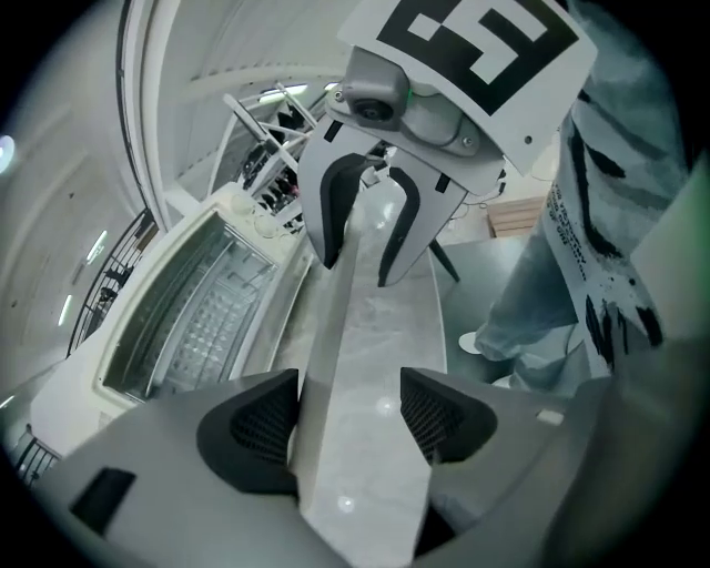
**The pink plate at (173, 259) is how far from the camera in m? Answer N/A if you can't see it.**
N/A

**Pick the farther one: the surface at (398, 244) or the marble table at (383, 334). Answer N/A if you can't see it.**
marble table at (383, 334)

